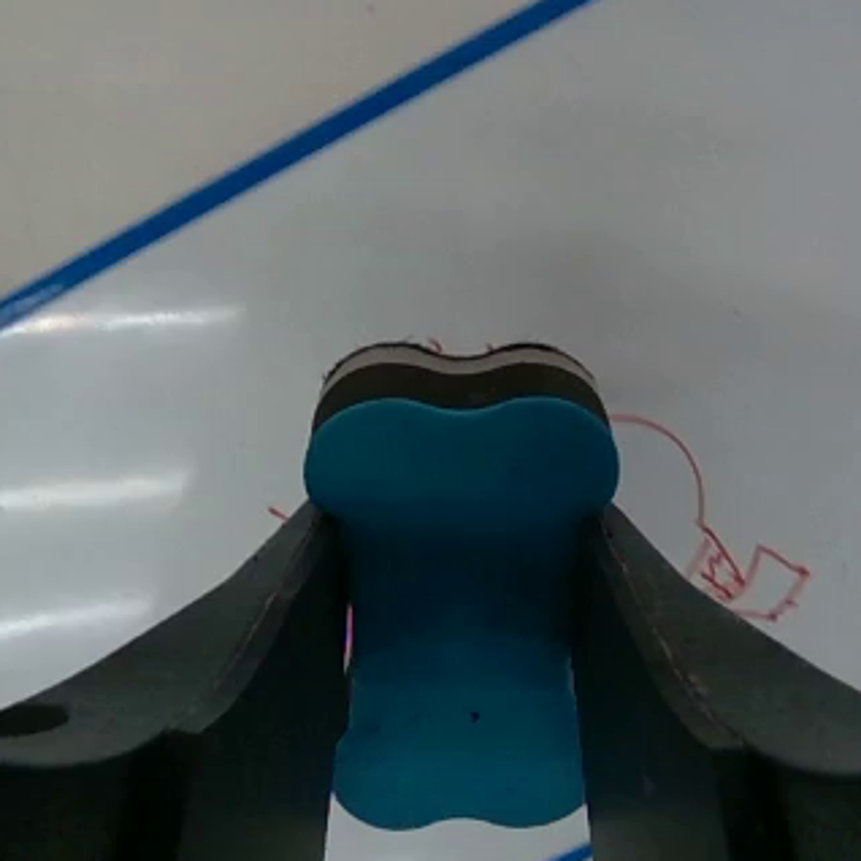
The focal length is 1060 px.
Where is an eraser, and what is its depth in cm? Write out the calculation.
Pixel: (456, 632)
Opposite edges: (461, 358), (461, 819)
Span in the image = 819 - 358 = 461 px
True span ≈ 6.6 cm
Depth = focal length * true span / span in the image = 1060 * 6.6 / 461 = 15.2 cm
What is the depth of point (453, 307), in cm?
24.0
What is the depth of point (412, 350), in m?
0.143
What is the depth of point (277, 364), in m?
0.240
